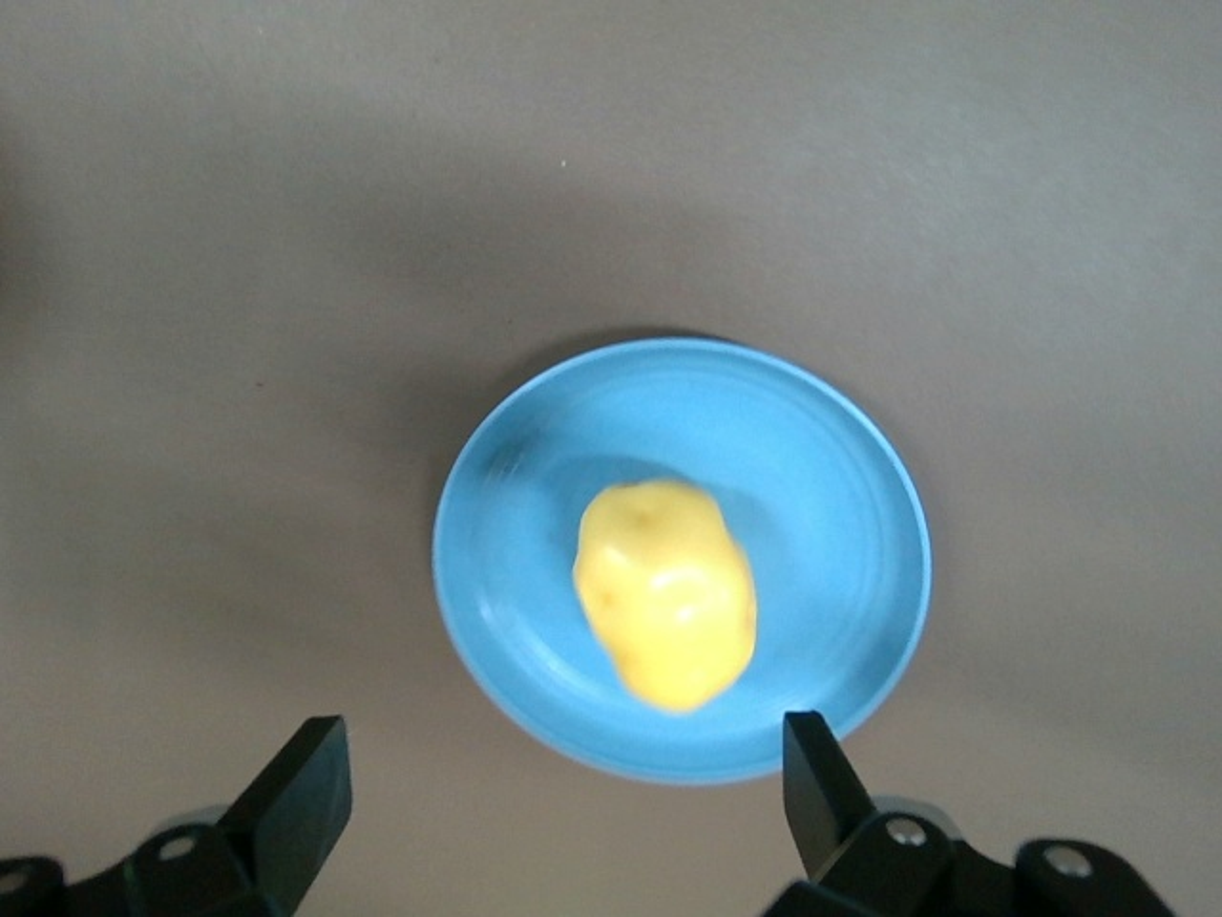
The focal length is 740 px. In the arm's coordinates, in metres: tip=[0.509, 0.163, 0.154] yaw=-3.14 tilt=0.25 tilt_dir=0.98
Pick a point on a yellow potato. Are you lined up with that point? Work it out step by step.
Yellow potato: at (663, 583)
Going straight down, the gripper lands at: (620, 548)
Offset right in the picture ~ 0.015 m
Offset up in the picture ~ -0.011 m
Picture right, in the arm's axes = (cos(yaw), sin(yaw)) = (cos(-3.14), sin(-3.14)) = (-1.000, -0.002)
Picture up, in the arm's axes = (-sin(yaw), cos(yaw)) = (0.002, -1.000)
Move = offset right * picture right + offset up * picture up = 0.015 * (-1.000, -0.002) + (-0.011) * (0.002, -1.000) = (-0.015, 0.011) m
New position = tip + move = (0.509, 0.163) + (-0.015, 0.011) = (0.494, 0.174) m
Length of the move = sqrt((-0.015)**2 + 0.011**2) = 0.019 m
Lined up (within 0.02 m)? 0.019 < 0.02, so yes
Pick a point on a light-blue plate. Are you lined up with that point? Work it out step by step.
Light-blue plate: at (812, 488)
Going straight down, the gripper lands at: (620, 548)
Offset right in the picture ~ 0.070 m
Offset up in the picture ~ 0.006 m
Picture right, in the arm's axes = (cos(yaw), sin(yaw)) = (cos(-3.14), sin(-3.14)) = (-1.000, -0.002)
Picture up, in the arm's axes = (-sin(yaw), cos(yaw)) = (0.002, -1.000)
Move = offset right * picture right + offset up * picture up = 0.070 * (-1.000, -0.002) + 0.006 * (0.002, -1.000) = (-0.070, -0.006) m
New position = tip + move = (0.509, 0.163) + (-0.070, -0.006) = (0.439, 0.157) m
Length of the move = sqrt((-0.070)**2 + (-0.006)**2) = 0.070 m
Lined up (within 0.02 m)? 0.070 >= 0.02, so no
